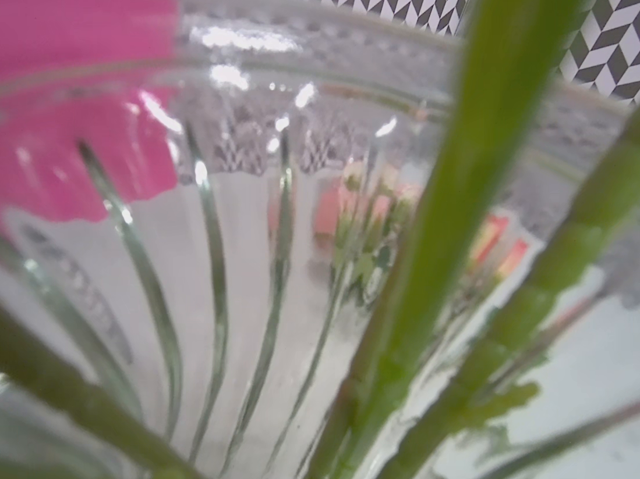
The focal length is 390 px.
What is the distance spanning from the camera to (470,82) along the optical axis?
63mm

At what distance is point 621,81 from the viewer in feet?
2.404

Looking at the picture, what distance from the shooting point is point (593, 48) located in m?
0.690

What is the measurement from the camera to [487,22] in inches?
2.63
